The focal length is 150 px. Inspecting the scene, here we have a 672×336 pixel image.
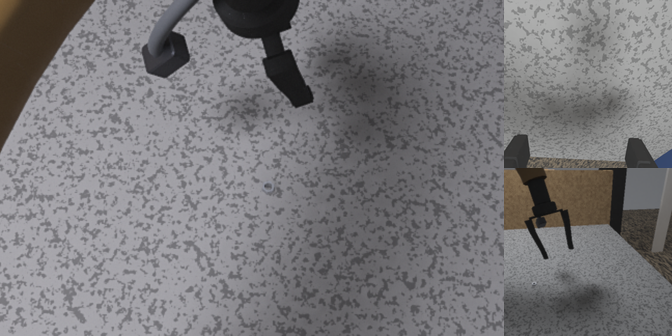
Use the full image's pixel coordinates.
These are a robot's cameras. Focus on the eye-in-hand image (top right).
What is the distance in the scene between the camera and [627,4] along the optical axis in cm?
16.8

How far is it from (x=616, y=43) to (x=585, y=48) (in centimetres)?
4.0

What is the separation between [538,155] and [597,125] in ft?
0.573

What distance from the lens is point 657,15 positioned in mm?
182

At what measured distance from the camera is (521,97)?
23.4 cm

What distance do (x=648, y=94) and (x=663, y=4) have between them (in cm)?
14.8

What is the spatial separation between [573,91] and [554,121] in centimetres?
8.4

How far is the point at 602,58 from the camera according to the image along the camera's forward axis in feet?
0.688

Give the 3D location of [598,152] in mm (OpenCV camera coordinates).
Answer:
(27, 178, 400)

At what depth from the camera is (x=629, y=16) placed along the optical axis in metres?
0.177

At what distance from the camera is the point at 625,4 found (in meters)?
0.168

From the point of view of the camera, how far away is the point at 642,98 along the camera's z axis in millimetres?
278

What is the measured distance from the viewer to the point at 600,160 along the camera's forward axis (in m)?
2.529

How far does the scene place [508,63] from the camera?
0.192m

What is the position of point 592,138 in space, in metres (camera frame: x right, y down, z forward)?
(0.010, 0.124, 0.349)

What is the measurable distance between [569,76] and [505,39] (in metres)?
0.093

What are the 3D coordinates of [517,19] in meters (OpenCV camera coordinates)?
(-0.075, -0.069, 0.159)
